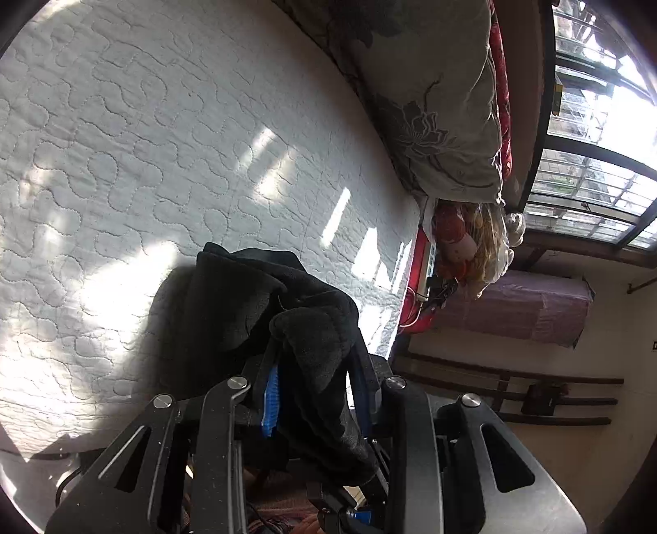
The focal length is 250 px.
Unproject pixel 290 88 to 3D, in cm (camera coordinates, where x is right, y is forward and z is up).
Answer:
(-2.7, 21.7, 19.1)

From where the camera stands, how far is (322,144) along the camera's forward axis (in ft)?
0.895

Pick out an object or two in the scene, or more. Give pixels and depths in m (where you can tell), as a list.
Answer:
- window (595, 123)
- stuffed toy (464, 246): 0.969 m
- quilt (143, 143): 0.117 m
- pants (230, 299): 0.126 m

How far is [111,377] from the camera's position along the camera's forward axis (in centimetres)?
11.3

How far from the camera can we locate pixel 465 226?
0.934m

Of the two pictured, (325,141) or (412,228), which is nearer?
(325,141)

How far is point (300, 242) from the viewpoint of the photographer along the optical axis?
0.862 feet

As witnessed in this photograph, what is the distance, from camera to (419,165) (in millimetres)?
481

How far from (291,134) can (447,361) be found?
99.91 inches

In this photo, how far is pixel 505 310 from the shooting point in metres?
1.568

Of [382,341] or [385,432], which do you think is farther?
[382,341]

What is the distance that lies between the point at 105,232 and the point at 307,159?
0.209 meters

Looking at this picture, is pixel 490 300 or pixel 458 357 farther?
pixel 458 357

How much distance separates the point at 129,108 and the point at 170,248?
10.0 centimetres

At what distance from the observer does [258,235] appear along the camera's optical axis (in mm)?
211

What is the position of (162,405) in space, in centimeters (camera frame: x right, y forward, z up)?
(-4.9, 6.2, -4.4)

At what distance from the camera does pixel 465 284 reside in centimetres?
120.8

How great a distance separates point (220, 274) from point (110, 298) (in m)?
0.075
